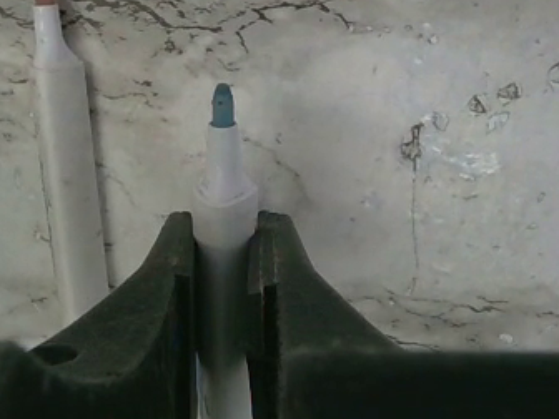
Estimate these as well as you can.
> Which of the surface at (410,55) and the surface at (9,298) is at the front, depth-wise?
The surface at (410,55)
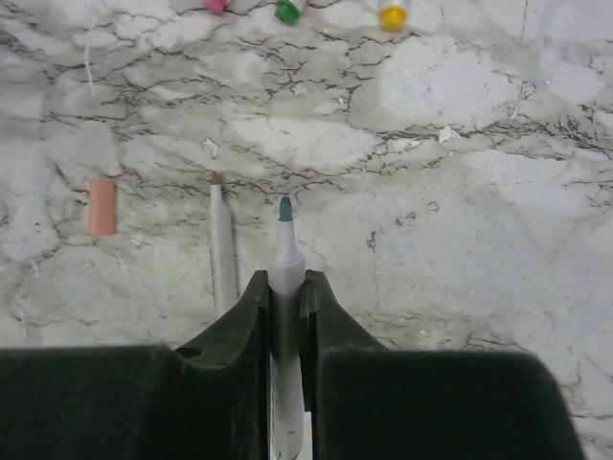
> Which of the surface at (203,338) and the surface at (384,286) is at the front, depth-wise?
The surface at (203,338)
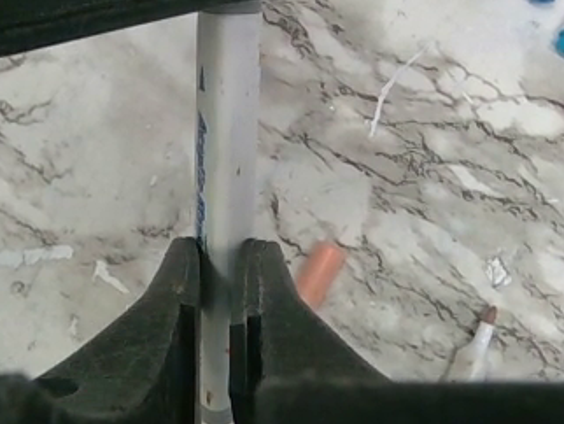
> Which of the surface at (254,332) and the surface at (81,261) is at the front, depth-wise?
The surface at (254,332)
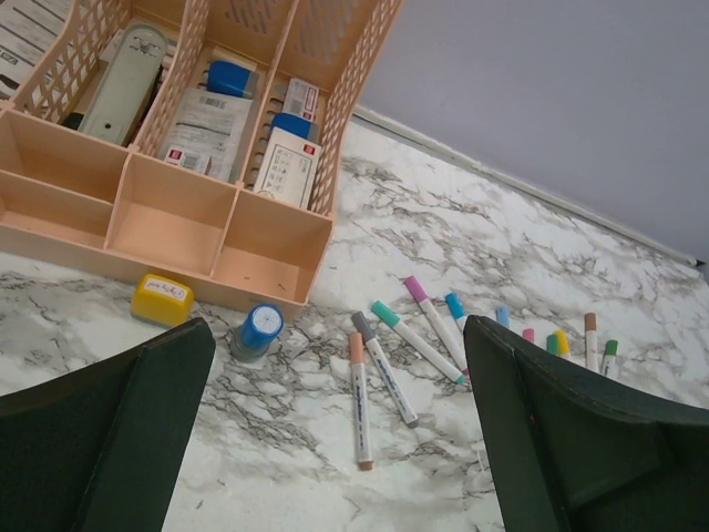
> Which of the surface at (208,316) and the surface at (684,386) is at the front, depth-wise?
The surface at (208,316)
